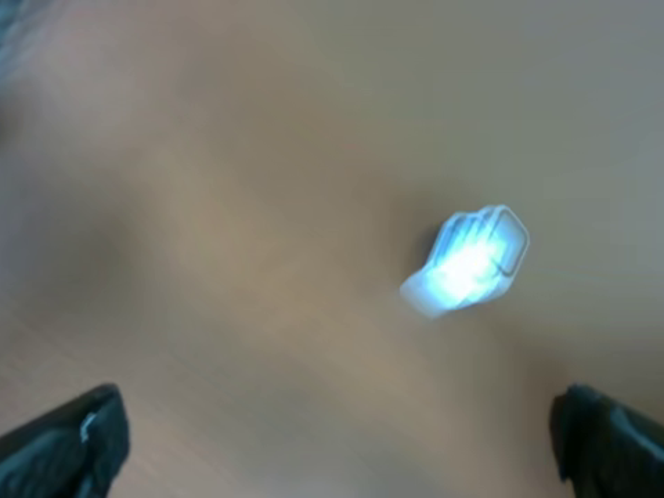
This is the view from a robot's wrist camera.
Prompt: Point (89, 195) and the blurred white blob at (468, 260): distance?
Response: About 464 mm.

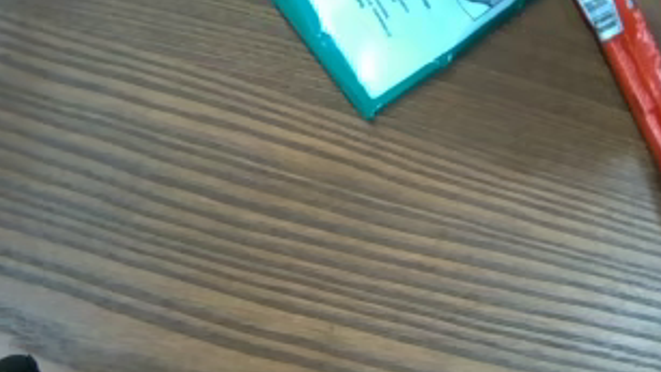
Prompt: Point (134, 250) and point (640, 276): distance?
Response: About 251 mm.

